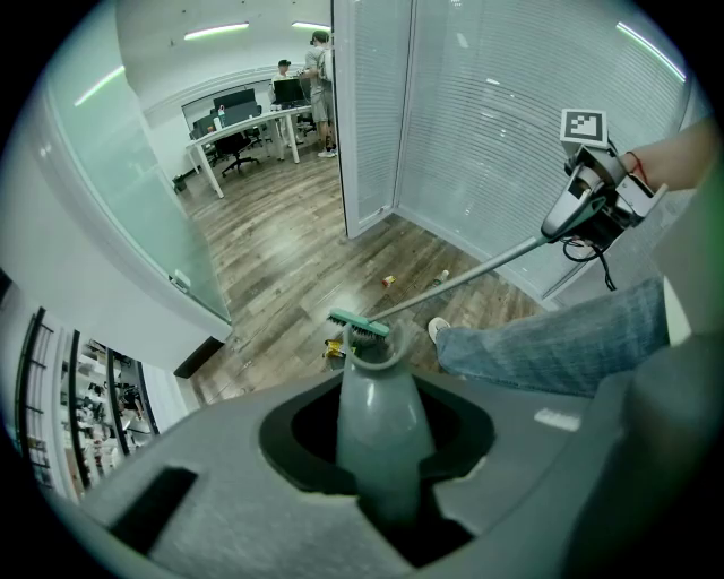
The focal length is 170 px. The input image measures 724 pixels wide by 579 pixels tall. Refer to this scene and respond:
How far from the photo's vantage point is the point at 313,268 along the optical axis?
96.6 centimetres

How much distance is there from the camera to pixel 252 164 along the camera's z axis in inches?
89.21

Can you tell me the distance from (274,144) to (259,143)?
214.1 centimetres

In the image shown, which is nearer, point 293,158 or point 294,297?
point 294,297

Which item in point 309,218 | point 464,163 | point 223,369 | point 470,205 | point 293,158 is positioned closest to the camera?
point 223,369

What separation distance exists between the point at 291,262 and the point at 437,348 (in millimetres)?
936

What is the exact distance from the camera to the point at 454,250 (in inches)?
42.07

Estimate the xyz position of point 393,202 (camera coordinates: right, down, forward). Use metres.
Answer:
(0.209, -0.655, 1.233)

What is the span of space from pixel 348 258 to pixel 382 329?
1.766ft

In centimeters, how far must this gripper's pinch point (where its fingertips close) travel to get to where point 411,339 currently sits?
68.9

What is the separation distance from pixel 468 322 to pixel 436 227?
0.704 metres

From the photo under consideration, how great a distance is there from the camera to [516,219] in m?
0.720

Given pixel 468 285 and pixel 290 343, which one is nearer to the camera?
pixel 290 343

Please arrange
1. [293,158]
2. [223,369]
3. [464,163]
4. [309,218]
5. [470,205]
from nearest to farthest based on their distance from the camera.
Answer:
[223,369] → [464,163] → [470,205] → [309,218] → [293,158]

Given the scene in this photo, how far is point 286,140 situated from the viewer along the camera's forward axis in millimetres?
2361

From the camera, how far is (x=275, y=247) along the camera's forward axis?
3.512 ft

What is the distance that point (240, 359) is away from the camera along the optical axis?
66.9 centimetres

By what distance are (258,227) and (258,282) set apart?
1.919 feet

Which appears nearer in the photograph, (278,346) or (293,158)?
(278,346)

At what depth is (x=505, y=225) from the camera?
792mm

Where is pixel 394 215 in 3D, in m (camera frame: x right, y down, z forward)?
(0.221, -0.566, 1.270)

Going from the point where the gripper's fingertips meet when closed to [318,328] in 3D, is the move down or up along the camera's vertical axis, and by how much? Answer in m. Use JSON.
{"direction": "down", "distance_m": 0.142}

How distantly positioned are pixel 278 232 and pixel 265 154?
299.3cm

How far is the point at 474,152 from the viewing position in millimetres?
652

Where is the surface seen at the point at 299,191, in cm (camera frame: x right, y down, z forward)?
(-67.5, -96.5, 151.9)

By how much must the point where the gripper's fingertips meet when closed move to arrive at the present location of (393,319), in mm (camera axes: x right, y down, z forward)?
(121, 102, 690)

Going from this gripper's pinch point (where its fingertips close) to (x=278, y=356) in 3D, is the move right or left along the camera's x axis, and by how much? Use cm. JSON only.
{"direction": "left", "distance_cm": 40.4}
